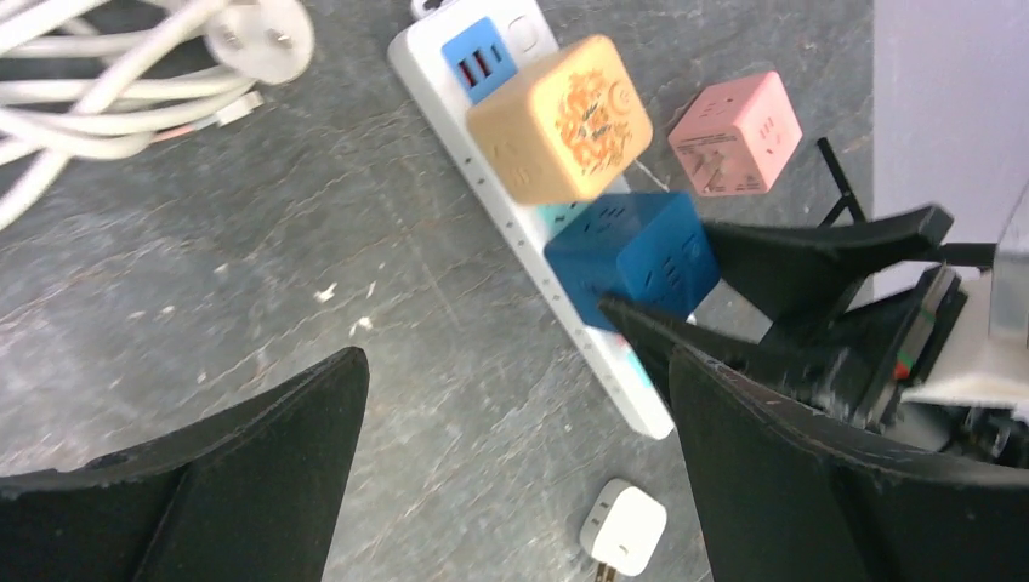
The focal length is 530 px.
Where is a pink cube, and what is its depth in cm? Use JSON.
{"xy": [734, 138], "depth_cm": 34.3}
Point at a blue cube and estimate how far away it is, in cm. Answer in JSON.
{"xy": [630, 251], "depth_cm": 24.7}
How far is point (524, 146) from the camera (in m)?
0.233
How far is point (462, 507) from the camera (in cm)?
31.2
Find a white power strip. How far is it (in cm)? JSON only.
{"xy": [530, 224], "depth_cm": 28.1}
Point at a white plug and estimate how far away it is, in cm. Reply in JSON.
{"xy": [626, 520], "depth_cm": 37.2}
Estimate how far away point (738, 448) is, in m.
0.101
